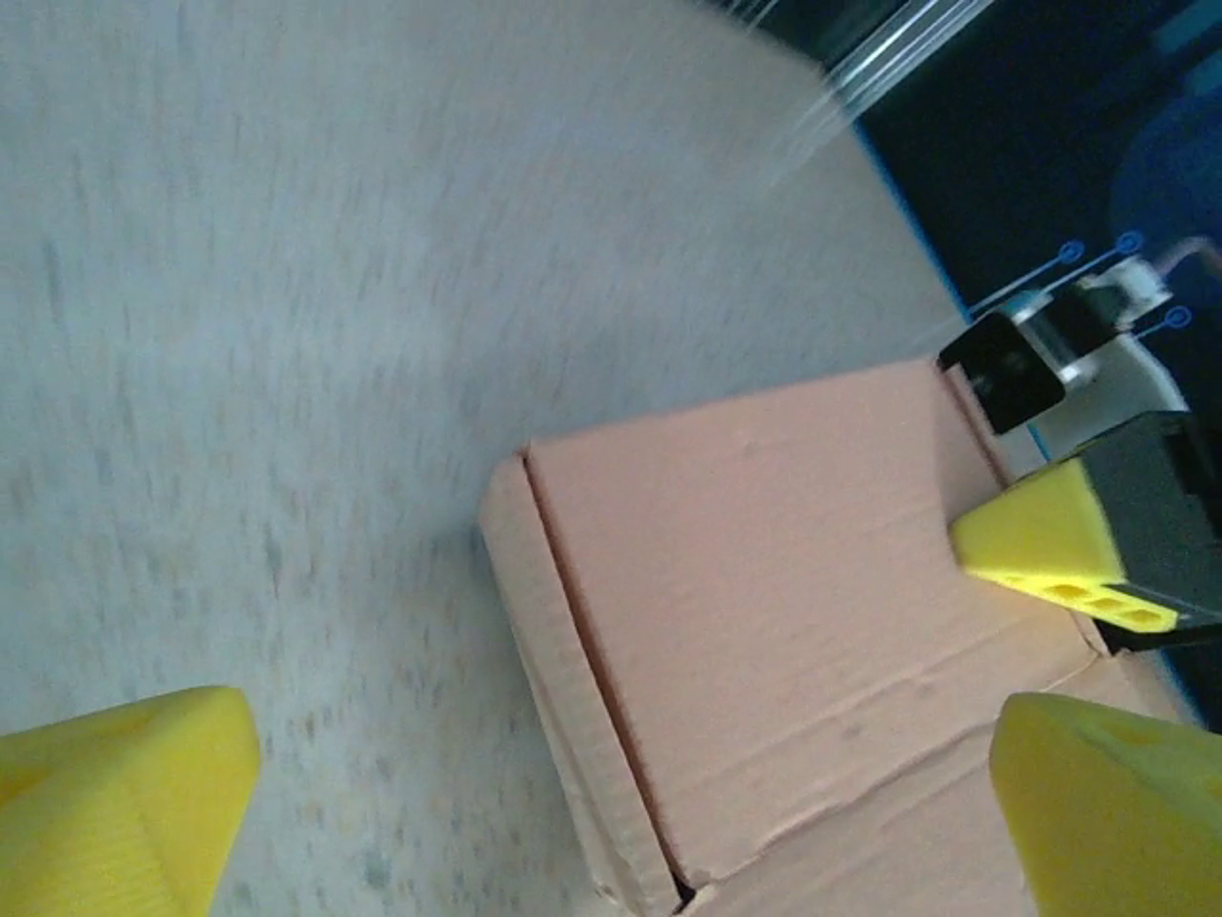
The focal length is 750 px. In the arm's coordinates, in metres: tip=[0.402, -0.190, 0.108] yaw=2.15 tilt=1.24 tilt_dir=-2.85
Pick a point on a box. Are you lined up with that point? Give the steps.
Box: pixel (770, 667)
Going straight down, the gripper lands at: (326, 839)
Error right in the image ≈ 0.072 m
Error up in the image ≈ 0.037 m
Image right, in the arm's axes = (cos(yaw), sin(yaw)) = (cos(2.15), sin(2.15)) = (-0.547, 0.837)
Image up, in the arm's axes = (-sin(yaw), cos(yaw)) = (-0.837, -0.547)
Move = error right × image right + error up × image up = 0.072 × (-0.547, 0.837) + 0.037 × (-0.837, -0.547) = (-0.070, 0.040) m
Goal = tip + move = (0.402, -0.190) + (-0.070, 0.040) = (0.332, -0.150) m
Length of the move = √((-0.070)² + 0.040²) = 0.081 m
Lined up (within 0.02 m)? 0.081 ≥ 0.02, so no
